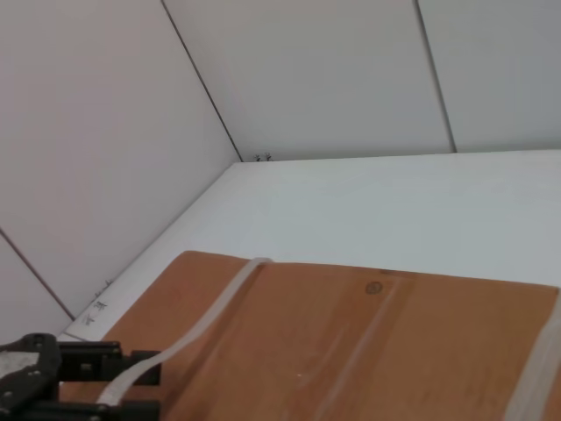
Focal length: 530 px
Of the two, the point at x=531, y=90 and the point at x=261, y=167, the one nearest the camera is the point at x=531, y=90.
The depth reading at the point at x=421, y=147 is 75.9 centimetres.
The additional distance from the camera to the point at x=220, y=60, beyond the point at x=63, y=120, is 12.9 centimetres.
